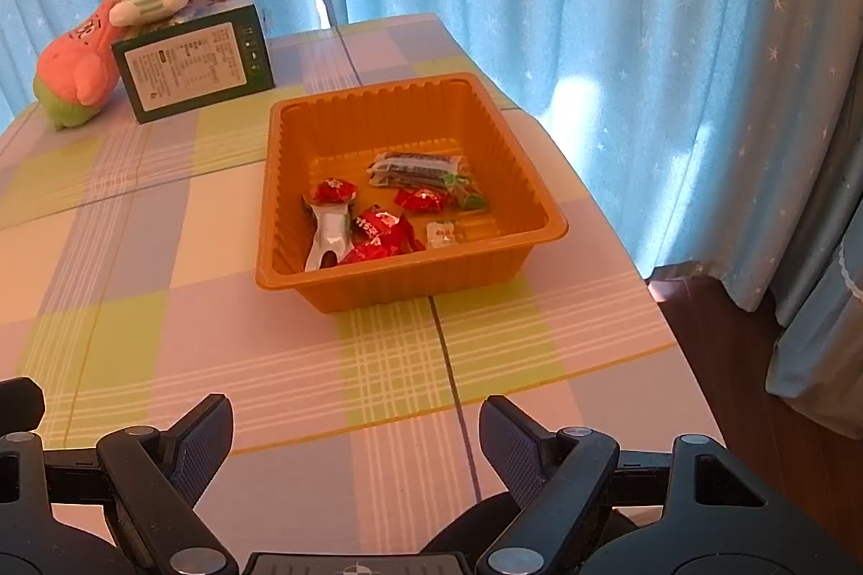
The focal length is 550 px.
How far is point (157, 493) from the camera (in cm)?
7.1
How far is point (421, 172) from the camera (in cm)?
49.1
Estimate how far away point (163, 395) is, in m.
0.382
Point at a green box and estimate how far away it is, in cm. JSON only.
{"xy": [202, 56], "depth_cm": 66.4}
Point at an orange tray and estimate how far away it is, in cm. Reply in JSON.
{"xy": [319, 135], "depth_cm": 55.1}
